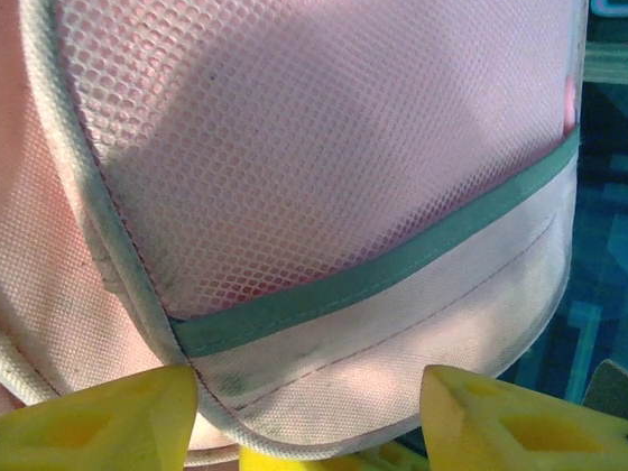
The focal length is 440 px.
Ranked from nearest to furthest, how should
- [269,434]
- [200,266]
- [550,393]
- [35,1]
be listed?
[35,1]
[200,266]
[269,434]
[550,393]

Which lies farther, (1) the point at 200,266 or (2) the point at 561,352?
(2) the point at 561,352

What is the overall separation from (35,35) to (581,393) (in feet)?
2.163

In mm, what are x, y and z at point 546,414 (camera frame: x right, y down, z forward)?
(37, 29, 71)

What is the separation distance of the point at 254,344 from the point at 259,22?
0.065m

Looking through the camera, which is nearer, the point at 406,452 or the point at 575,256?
the point at 406,452

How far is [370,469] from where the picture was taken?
126mm

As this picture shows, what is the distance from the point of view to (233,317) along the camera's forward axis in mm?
91

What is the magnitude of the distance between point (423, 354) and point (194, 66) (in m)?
0.096

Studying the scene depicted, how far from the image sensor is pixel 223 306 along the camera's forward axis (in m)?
0.090

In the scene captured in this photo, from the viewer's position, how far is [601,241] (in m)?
0.597

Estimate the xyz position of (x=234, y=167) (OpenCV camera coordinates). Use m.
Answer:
(-0.015, -0.013, 0.083)

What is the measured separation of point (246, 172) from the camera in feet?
0.276

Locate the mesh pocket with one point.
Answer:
[310, 128]

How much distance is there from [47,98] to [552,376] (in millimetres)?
645

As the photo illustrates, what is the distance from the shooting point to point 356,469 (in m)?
0.123

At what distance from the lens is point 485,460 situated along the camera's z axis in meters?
0.064

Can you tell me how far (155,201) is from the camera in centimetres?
7.7
